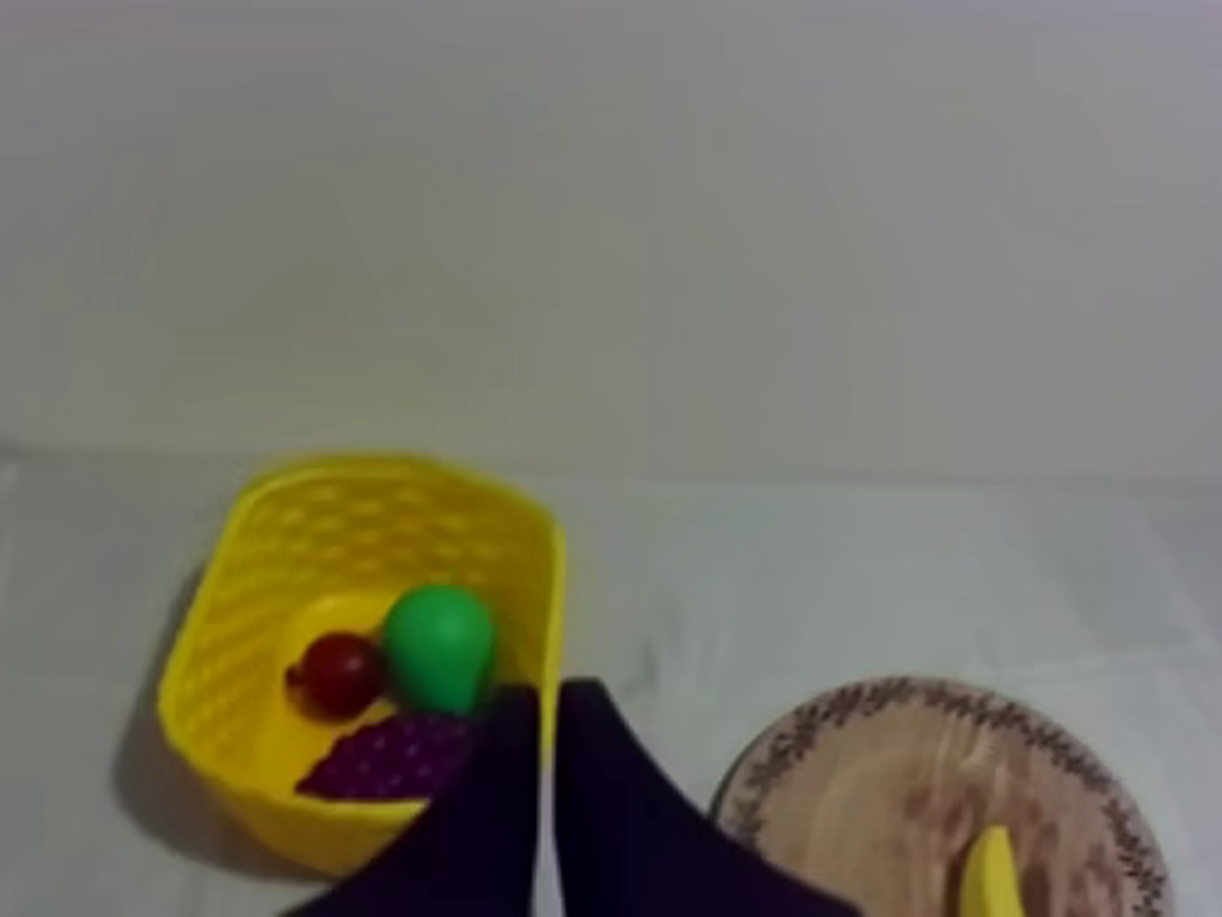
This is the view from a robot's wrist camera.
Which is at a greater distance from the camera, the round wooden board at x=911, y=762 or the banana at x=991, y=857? round wooden board
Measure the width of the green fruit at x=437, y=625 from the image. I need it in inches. 2.6
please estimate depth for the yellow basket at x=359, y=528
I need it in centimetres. 59.0
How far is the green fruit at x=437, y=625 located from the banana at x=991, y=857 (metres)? 0.368
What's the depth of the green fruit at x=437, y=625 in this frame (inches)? 21.4
